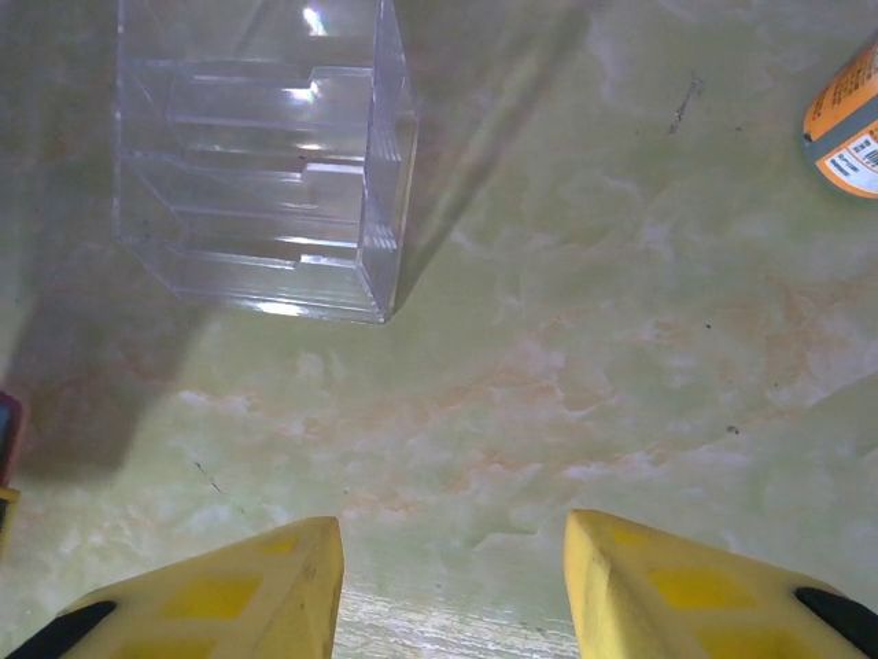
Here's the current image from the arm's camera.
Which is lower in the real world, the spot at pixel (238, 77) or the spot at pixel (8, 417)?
The spot at pixel (238, 77) is lower.
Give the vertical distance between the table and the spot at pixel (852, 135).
It's 29 millimeters up.
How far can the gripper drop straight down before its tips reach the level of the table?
The drop is 134 millimeters.
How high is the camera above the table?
It's 228 millimeters up.
